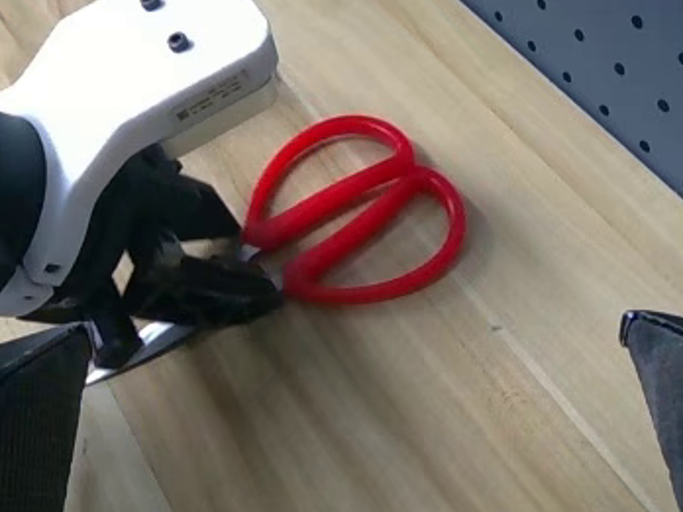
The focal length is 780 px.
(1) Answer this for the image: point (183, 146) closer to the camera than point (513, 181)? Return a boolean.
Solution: True
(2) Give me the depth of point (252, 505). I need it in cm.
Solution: 26.9 cm
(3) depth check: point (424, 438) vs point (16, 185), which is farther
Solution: Point (424, 438)
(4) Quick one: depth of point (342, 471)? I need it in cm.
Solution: 27.4 cm
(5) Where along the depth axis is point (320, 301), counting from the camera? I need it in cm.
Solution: 30.5 cm
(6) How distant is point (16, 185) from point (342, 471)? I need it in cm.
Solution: 14.9 cm
